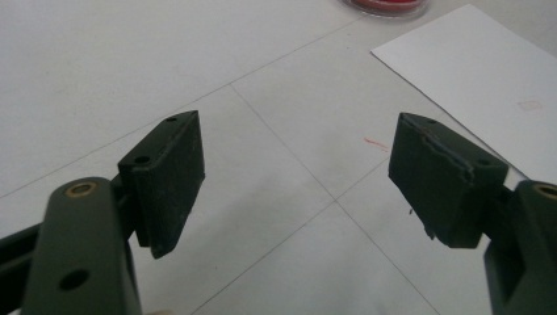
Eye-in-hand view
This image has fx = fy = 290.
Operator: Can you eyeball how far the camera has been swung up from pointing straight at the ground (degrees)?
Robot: 30 deg.
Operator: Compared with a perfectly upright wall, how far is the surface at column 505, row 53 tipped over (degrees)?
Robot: 89 deg.
